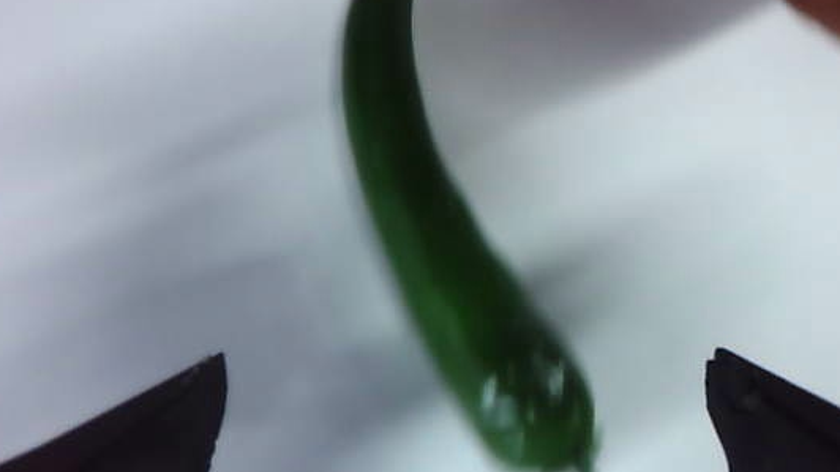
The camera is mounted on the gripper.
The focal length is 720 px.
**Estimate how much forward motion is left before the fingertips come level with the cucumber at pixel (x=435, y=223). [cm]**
~4.6cm

